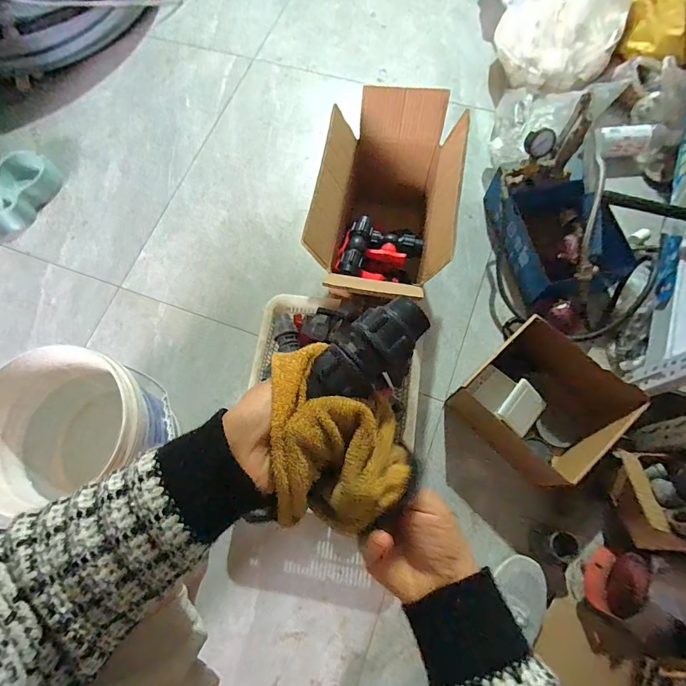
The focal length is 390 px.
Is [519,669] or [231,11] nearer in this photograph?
[519,669]

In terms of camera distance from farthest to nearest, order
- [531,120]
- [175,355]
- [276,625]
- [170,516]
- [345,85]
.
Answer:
[345,85], [531,120], [175,355], [276,625], [170,516]

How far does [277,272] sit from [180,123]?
60.1cm

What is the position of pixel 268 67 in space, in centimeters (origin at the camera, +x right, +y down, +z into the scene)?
(-23.2, -81.6, 123.4)

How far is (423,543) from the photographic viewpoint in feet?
0.922

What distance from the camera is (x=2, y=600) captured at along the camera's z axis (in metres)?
0.210

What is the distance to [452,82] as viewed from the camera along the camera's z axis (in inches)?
47.73

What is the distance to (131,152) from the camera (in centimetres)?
111.5

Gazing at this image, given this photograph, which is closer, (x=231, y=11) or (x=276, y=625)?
(x=276, y=625)

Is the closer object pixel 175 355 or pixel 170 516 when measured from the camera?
pixel 170 516

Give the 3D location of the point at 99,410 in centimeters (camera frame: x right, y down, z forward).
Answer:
(-51.5, 14.4, 77.2)

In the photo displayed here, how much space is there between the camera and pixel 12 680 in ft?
0.617

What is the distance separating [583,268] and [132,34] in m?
1.522

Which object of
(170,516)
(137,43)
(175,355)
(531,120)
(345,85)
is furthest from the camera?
(137,43)

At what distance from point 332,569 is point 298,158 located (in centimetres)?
100.3

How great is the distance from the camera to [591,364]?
2.496 feet

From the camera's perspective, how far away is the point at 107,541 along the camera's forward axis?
232mm

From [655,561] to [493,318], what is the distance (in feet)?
1.750

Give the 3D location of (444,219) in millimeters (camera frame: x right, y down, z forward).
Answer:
(169, -206, 714)

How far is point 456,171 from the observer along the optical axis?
71.3 centimetres

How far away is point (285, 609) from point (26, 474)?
0.521m

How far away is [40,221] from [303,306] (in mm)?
808

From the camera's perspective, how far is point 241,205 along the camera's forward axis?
102.0cm
